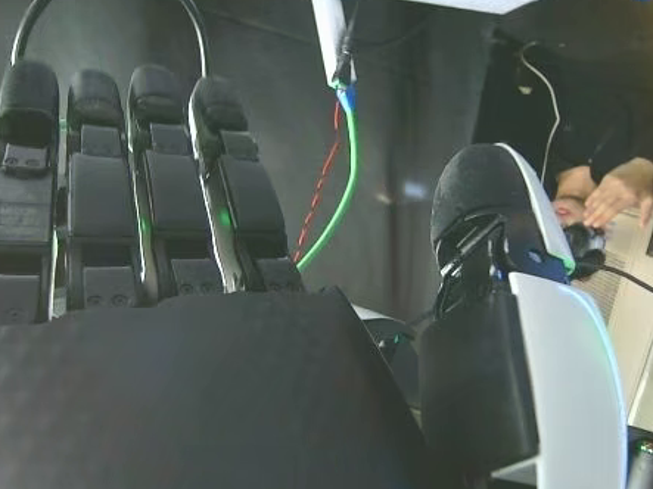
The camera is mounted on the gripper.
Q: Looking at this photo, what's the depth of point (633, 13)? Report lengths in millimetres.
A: Around 826 millimetres.
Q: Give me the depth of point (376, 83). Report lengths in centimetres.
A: Around 79.4 centimetres.
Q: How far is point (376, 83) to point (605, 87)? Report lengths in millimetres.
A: Around 635 millimetres.
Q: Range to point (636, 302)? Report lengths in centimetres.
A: Around 200.6 centimetres.
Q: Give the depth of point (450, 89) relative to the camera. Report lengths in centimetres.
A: Around 88.2 centimetres.
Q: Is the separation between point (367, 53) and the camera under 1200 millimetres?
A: Yes.
